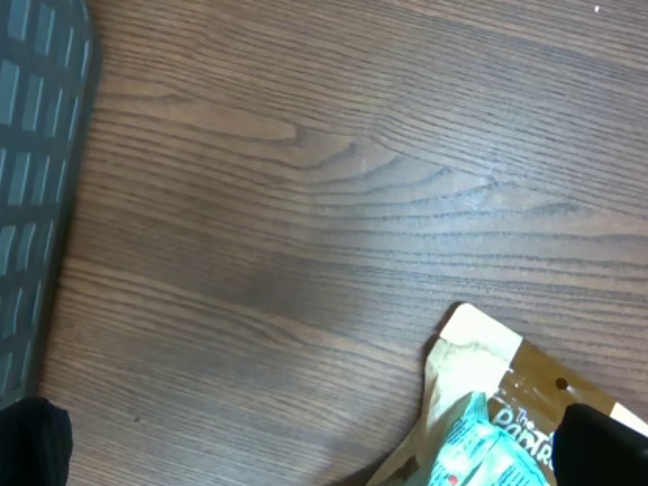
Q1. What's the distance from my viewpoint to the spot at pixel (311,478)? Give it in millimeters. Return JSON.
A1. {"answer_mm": 341}

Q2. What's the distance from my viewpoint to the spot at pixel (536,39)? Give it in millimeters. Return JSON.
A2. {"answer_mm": 322}

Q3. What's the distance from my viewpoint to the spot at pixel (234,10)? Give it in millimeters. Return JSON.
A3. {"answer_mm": 320}

